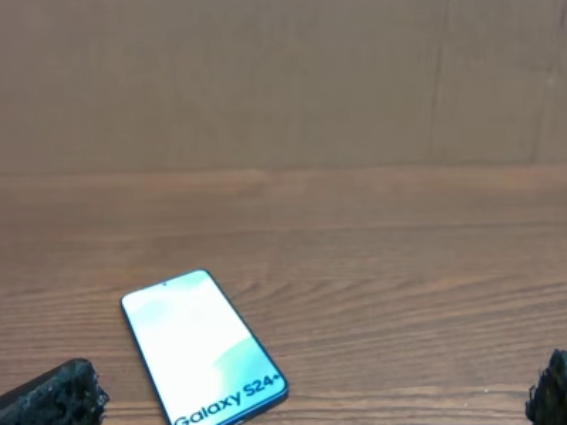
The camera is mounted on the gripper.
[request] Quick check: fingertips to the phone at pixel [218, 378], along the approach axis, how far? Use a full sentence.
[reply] Projected onto the approach axis, the distance from the fingertips to the phone at pixel [218, 378] comes to 6.0 inches.
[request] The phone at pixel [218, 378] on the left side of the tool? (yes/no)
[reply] Yes.
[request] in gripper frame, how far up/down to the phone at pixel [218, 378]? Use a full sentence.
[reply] The up/down move of the end effector in its own frame that lines it up with the phone at pixel [218, 378] is 6.0 inches down.
